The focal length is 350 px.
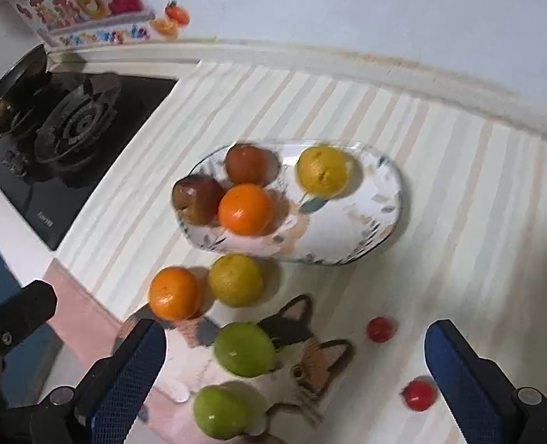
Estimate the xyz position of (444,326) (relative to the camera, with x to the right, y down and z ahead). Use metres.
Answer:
(0.054, 0.033, 0.099)

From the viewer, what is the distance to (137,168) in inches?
21.81

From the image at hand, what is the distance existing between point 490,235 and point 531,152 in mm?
149

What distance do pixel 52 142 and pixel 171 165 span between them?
1.177 ft

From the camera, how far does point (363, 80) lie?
1.622 ft

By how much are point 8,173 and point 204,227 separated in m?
0.70

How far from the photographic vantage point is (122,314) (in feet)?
1.42

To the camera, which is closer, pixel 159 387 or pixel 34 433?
pixel 34 433

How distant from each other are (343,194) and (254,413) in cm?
26.9

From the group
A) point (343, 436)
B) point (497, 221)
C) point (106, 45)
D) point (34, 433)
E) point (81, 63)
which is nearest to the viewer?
point (34, 433)

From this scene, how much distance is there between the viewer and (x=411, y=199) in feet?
1.28

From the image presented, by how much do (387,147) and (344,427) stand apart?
1.109 ft

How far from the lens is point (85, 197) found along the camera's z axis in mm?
563

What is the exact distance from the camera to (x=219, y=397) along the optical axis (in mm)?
308

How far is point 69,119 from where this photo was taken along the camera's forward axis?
680mm

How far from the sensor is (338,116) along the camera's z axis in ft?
1.57

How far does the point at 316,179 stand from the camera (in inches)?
14.62

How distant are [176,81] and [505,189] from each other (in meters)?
0.60

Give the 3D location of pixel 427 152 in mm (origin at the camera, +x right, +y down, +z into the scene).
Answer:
(195, -89, 413)

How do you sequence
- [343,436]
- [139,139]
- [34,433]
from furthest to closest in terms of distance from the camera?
[139,139]
[343,436]
[34,433]

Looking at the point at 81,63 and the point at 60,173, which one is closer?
the point at 60,173

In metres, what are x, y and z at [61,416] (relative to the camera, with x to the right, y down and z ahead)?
(-0.052, 0.046, 0.063)

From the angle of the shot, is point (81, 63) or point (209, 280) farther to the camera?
point (81, 63)
